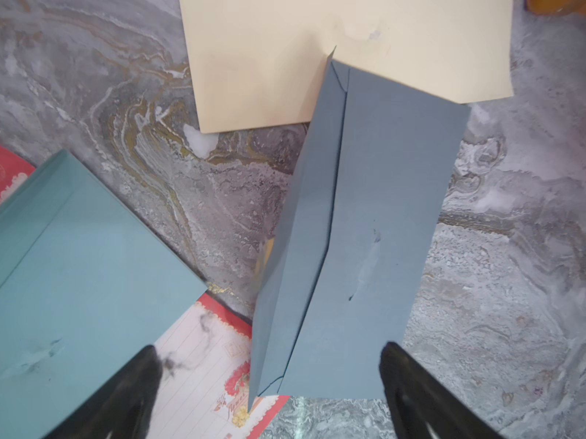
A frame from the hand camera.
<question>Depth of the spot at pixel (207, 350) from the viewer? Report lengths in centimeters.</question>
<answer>That's 16.5 centimeters.</answer>
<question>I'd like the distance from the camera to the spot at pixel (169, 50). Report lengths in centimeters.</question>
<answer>The depth is 13.3 centimeters.</answer>
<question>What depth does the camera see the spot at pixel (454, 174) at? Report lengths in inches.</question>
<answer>7.6 inches or so.</answer>
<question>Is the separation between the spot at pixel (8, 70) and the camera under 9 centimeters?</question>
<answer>No</answer>
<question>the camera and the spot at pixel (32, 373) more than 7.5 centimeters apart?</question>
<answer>Yes</answer>
